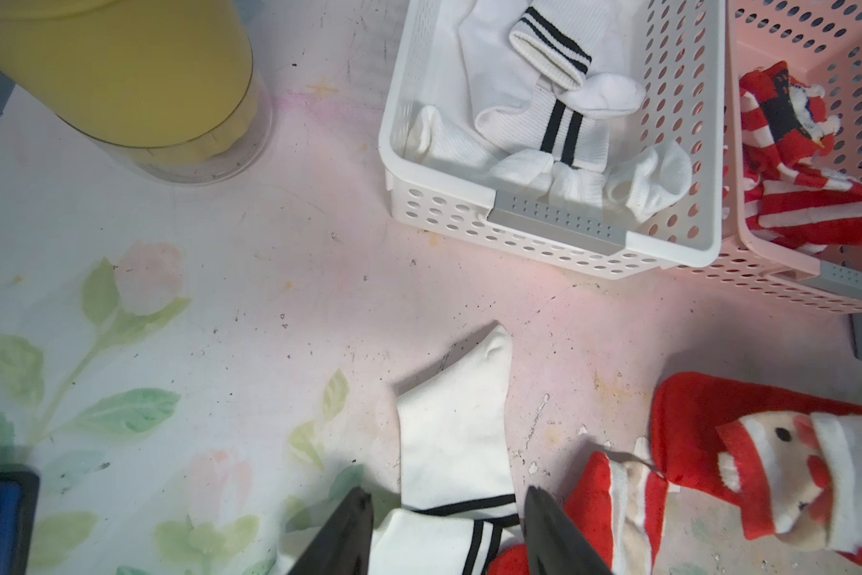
### If I push the white basket at x=675, y=30 from its left side, will it move away from the centre or toward the centre of the photo?
(1) toward the centre (2) away from the centre
(2) away from the centre

### Cropping away the half of the image without the white sock at x=649, y=182, which half would be kept, right or left?
(1) left (2) right
(2) right

